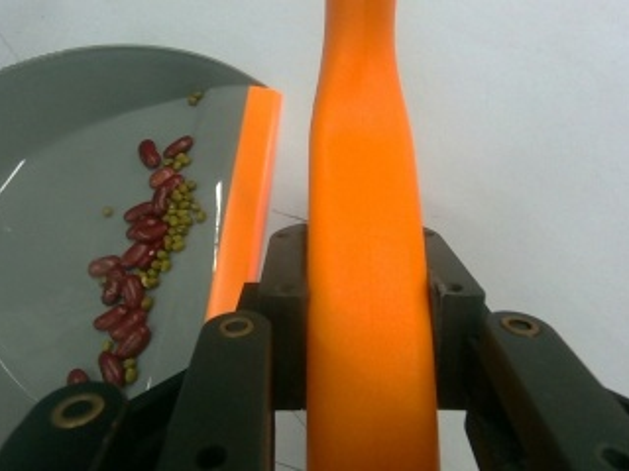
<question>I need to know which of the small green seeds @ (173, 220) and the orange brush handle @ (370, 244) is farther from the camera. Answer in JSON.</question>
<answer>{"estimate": "small green seeds"}</answer>
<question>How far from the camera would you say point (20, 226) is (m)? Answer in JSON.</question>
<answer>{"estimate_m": 0.200}</answer>
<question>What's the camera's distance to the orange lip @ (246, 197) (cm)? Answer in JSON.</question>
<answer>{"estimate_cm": 18.8}</answer>
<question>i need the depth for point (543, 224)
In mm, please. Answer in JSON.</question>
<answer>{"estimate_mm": 182}</answer>
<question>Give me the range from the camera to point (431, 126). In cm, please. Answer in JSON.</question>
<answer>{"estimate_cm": 20.6}</answer>
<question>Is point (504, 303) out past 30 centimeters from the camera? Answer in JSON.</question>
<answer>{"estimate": false}</answer>
